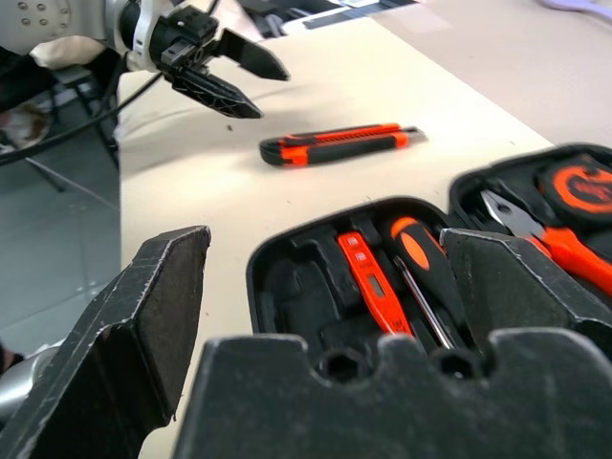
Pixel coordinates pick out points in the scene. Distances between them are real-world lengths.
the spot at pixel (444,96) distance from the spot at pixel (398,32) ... 7.5 inches
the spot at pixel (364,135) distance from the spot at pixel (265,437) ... 13.2 inches
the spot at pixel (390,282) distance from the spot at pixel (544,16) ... 19.4 inches
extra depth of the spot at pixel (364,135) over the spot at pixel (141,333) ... 11.5 inches
